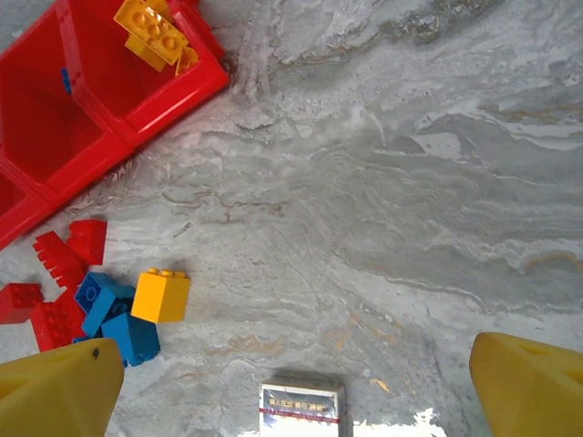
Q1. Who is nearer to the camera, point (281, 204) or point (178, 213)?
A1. point (281, 204)

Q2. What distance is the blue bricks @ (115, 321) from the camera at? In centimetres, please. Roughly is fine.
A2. 31

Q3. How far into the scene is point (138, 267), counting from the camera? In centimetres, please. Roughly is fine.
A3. 36

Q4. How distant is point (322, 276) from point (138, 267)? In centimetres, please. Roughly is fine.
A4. 20

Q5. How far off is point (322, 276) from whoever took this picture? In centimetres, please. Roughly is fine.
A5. 27

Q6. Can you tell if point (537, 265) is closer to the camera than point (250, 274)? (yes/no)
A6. Yes

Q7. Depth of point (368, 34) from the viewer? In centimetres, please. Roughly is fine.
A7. 30

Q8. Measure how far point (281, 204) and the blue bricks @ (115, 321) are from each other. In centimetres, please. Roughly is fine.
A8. 18

